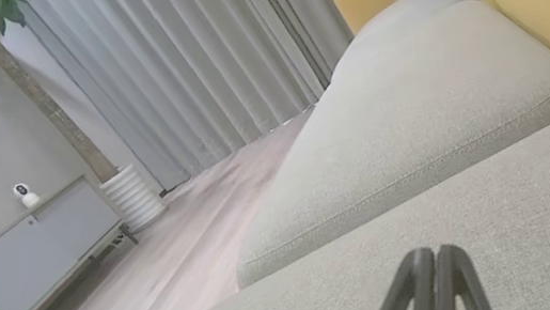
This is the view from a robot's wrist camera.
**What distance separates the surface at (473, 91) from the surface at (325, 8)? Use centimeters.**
about 325.1 centimetres

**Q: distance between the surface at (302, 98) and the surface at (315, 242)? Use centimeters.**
about 338.8 centimetres

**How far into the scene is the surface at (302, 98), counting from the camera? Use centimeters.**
about 404.1 centimetres

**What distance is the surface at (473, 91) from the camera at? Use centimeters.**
about 68.6 centimetres

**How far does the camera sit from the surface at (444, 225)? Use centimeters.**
about 36.1 centimetres

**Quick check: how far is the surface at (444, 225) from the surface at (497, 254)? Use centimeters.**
about 7.7 centimetres

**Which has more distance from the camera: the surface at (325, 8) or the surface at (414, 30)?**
the surface at (325, 8)

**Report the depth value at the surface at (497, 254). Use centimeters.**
about 28.4 centimetres

